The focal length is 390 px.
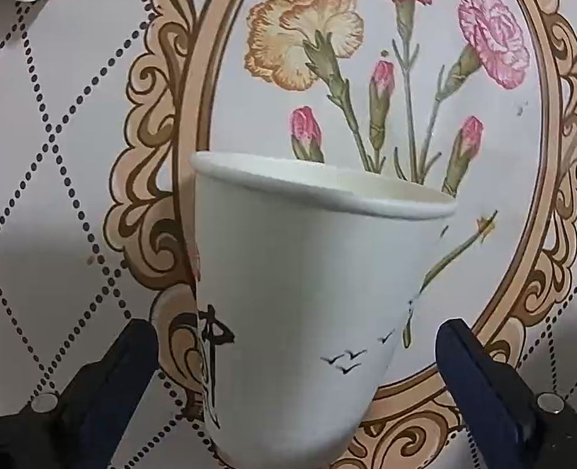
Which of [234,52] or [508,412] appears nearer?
[508,412]

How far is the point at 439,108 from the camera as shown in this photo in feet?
0.457

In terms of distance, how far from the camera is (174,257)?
14.1 centimetres

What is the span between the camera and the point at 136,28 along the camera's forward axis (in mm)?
127

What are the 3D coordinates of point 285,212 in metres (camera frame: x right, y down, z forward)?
(-0.001, -0.004, 0.077)

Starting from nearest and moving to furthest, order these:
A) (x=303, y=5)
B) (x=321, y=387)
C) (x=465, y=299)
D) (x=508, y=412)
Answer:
(x=508, y=412)
(x=321, y=387)
(x=303, y=5)
(x=465, y=299)

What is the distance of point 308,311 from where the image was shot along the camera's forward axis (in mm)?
84

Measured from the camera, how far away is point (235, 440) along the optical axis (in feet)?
0.336

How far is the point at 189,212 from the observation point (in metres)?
0.139

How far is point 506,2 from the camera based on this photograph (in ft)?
0.439

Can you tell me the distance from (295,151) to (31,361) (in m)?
0.150

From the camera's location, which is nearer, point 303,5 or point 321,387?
point 321,387

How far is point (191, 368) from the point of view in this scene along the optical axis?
0.483 feet

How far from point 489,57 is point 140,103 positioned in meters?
0.146

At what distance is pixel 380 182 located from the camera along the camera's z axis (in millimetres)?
135

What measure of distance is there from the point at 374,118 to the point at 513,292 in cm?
10.0

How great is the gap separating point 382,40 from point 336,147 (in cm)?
4.8

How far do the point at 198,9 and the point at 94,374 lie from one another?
130 millimetres

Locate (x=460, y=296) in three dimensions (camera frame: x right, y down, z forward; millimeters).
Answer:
(72, 27, 151)

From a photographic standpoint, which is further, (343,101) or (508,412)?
(343,101)

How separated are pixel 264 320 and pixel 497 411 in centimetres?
5.8

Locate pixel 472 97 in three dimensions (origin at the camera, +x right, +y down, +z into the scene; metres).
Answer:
(0.076, -0.056, 0.140)

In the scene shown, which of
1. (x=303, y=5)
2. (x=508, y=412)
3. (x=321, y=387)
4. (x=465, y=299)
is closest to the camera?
(x=508, y=412)
